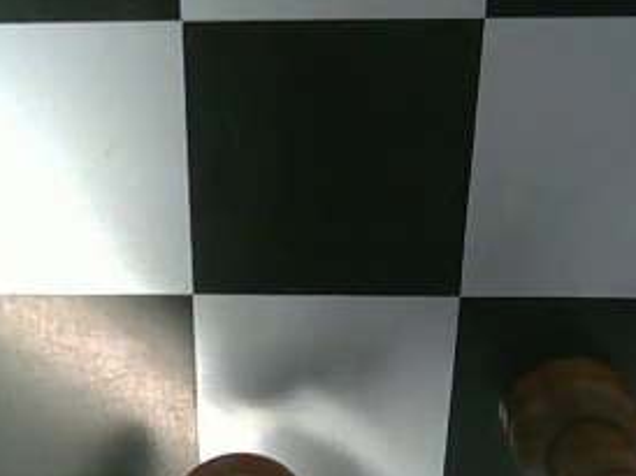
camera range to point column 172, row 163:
102 millimetres
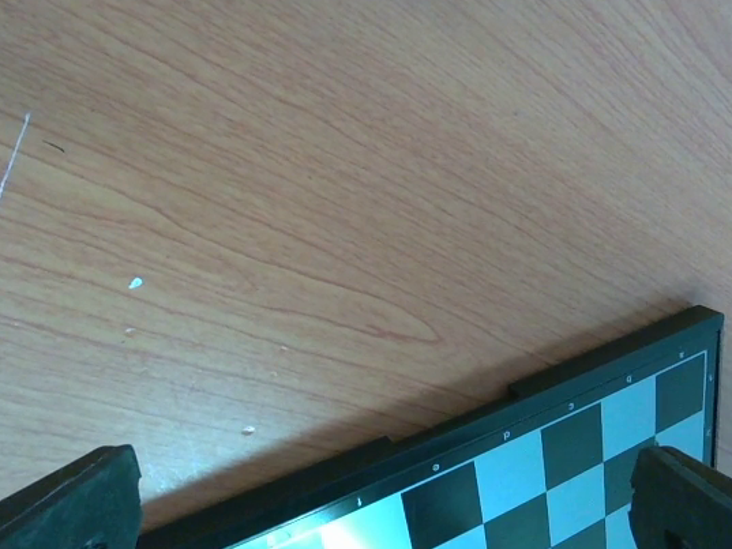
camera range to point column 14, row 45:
137 millimetres
